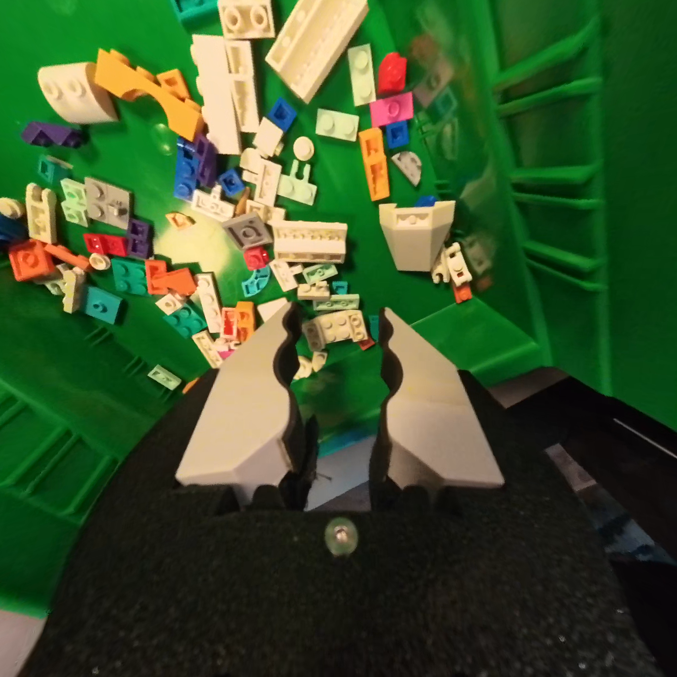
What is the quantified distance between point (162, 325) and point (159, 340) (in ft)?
0.034

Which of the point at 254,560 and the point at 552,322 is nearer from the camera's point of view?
the point at 254,560

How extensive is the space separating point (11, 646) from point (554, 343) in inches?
57.80

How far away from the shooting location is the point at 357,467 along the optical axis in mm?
234

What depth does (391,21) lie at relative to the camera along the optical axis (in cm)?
9.7

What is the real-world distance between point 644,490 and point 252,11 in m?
0.523

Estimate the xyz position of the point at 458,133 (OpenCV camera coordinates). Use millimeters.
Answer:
(40, -69, 95)

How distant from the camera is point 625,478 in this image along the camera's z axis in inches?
13.65

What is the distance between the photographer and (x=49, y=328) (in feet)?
0.430

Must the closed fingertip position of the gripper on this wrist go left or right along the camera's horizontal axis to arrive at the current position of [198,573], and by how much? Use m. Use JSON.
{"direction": "left", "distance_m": 0.022}

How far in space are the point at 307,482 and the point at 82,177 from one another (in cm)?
15.7

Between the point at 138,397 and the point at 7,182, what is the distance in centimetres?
10.7

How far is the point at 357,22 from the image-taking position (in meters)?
0.093

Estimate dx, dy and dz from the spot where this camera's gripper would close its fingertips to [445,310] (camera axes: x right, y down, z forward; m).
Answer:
(0.060, -0.001, 0.006)

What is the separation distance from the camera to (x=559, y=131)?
0.211ft

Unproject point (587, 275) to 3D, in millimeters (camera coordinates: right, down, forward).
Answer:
(68, -17, 78)

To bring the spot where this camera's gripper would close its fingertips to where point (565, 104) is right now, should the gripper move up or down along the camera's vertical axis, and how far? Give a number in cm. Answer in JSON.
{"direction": "up", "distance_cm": 3.5}

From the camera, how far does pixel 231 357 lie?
9.8cm

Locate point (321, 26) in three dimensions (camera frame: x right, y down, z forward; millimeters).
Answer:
(-6, -103, 93)

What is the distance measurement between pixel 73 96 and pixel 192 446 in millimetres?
125

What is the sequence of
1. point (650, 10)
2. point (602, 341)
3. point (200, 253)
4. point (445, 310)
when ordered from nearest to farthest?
point (650, 10) → point (602, 341) → point (200, 253) → point (445, 310)

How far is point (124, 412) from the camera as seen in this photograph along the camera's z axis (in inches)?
5.72

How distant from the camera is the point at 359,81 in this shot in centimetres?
10.5

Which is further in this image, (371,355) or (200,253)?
(371,355)

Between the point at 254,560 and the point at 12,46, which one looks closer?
the point at 254,560

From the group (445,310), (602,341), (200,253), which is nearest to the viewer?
(602,341)

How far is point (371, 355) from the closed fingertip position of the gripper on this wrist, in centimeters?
3.3
